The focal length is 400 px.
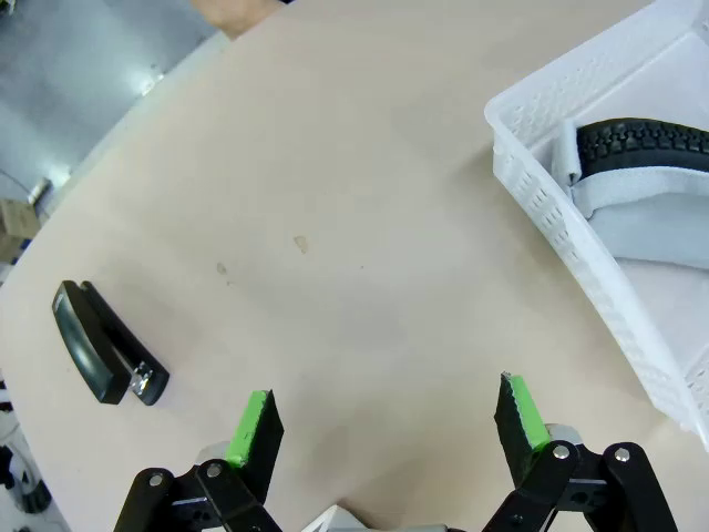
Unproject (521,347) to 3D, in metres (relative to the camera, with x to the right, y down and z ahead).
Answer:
(0.111, 0.046, 0.236)

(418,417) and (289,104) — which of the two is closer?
(418,417)

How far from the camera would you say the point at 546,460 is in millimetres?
87

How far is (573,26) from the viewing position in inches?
10.51

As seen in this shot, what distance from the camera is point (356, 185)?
0.893 feet

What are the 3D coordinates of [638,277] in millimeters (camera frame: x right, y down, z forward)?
(178, 2, 200)

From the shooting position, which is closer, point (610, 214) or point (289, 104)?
point (610, 214)

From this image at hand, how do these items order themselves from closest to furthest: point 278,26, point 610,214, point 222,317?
point 610,214
point 222,317
point 278,26

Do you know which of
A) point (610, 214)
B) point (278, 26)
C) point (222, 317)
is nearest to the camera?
point (610, 214)

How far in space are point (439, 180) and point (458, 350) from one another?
0.116 m

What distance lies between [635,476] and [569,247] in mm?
150

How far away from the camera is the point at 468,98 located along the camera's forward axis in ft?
0.932

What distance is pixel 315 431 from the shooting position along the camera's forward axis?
23.6cm

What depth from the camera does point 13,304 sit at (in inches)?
10.47

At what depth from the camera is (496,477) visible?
0.720 ft

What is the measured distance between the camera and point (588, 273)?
191mm

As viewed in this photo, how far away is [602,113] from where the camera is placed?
229mm

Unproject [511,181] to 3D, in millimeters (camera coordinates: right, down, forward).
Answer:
(98, -55, 221)

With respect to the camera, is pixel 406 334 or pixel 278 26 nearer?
pixel 406 334

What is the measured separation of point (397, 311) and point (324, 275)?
0.171 feet

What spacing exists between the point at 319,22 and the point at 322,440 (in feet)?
1.113

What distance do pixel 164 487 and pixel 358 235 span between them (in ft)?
0.663

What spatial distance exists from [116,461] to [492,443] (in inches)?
10.17
